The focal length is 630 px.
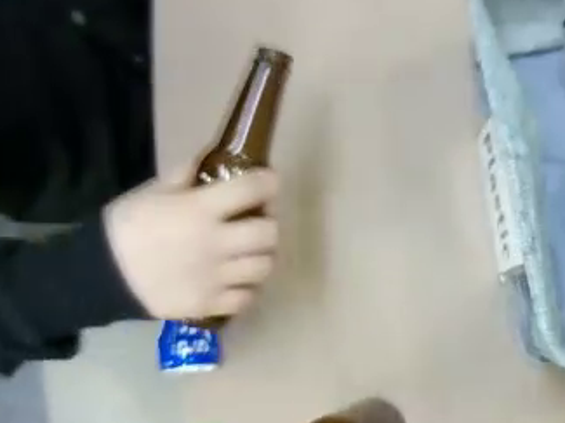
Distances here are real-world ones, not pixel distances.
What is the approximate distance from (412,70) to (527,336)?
24.2 cm

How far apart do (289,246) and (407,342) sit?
0.429 feet

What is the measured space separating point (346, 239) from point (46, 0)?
0.353 metres

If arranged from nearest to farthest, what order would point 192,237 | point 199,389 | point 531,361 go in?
point 192,237
point 531,361
point 199,389

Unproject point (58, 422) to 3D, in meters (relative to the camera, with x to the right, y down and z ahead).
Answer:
(-0.685, 0.606, 1.732)

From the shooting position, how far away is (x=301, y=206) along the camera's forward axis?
543 millimetres

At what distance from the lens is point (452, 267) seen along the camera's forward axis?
482 mm

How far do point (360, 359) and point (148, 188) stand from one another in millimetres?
223

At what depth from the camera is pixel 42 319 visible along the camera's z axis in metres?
0.405

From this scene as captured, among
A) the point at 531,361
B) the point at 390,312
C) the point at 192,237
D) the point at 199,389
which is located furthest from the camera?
the point at 199,389

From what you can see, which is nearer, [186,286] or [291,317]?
[186,286]

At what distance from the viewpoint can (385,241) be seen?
0.508 m

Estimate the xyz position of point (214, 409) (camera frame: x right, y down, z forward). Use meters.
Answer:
(-0.064, 0.176, 0.545)

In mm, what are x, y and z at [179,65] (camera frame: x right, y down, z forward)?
(-106, -147, 623)

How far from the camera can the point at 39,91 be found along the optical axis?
0.563 m

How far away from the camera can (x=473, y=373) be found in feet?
1.512

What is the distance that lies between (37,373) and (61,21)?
1.504 metres

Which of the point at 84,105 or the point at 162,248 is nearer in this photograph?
the point at 162,248

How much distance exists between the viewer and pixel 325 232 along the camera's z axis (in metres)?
0.530

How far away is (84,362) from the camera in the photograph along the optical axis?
1725 mm

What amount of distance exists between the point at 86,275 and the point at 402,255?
0.813ft

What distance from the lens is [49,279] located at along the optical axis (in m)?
0.399
